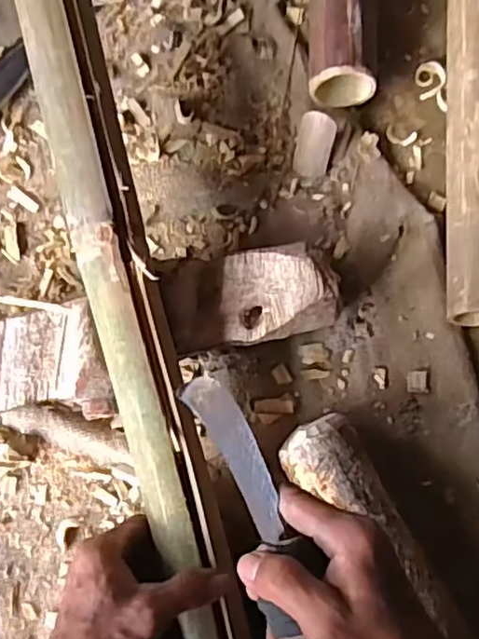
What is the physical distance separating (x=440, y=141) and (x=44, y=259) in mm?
366

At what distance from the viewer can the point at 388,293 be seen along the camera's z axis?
1.858ft

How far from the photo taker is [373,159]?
58.2 cm

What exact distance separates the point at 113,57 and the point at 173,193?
0.133m

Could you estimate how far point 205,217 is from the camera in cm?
57.6

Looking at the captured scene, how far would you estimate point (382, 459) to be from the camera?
54.0 cm

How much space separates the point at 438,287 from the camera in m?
0.560

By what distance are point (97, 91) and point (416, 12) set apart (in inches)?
12.58

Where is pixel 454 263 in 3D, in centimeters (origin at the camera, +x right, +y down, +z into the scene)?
(18.2, -4.4, 54.8)

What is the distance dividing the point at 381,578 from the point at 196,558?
16.3 centimetres

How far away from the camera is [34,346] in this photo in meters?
0.504

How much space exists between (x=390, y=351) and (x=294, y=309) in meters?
0.106

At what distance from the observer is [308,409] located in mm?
546

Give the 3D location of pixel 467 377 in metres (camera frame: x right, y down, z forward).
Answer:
(0.198, 0.053, 0.550)

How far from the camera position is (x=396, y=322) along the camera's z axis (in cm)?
56.2

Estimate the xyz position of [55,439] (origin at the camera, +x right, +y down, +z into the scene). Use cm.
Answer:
(-15.3, 10.2, 53.0)

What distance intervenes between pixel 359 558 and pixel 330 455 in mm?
150

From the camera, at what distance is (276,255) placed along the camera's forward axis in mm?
521
